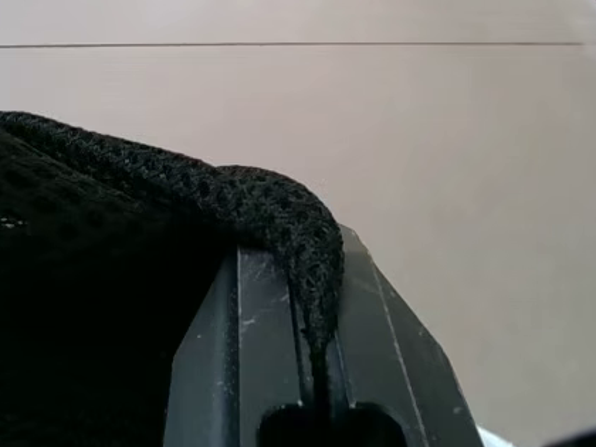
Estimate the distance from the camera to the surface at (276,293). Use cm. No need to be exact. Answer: Somewhere near 7 centimetres.
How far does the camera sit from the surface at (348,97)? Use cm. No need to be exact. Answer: Its depth is about 32 centimetres.
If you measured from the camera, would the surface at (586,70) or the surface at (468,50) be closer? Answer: The closer one is the surface at (468,50).
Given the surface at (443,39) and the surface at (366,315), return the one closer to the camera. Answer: the surface at (366,315)
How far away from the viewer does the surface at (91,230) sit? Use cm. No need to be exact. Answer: That's 7 centimetres.
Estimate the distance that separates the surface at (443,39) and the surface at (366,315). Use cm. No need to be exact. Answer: That's roughly 37 centimetres.
